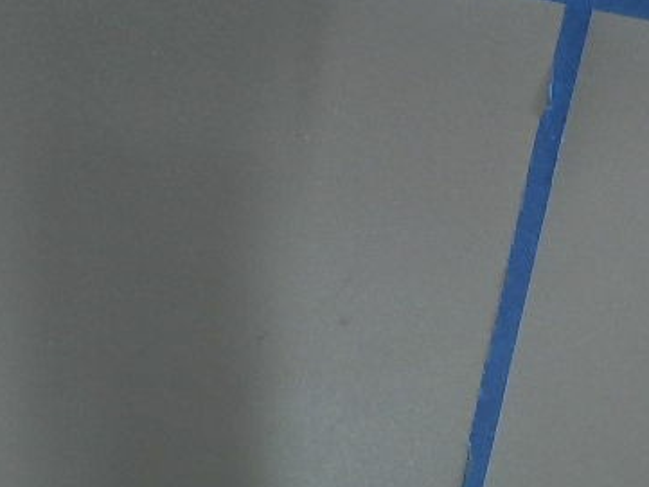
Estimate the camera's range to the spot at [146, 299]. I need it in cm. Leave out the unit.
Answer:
32.3
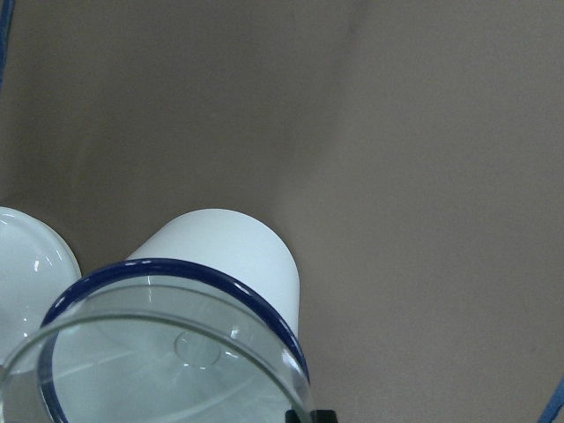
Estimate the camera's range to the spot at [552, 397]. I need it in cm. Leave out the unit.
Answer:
25.2
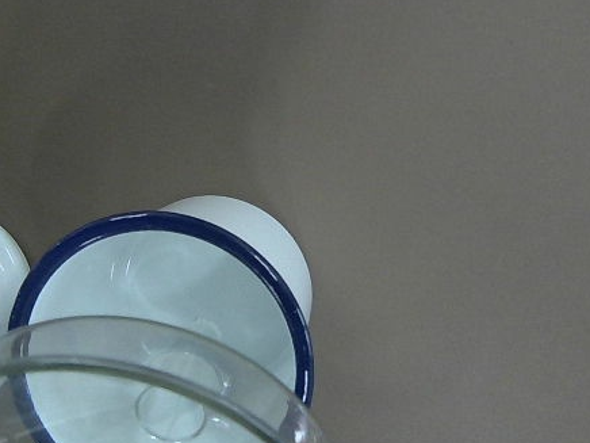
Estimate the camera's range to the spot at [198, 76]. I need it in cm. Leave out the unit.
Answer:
30.3
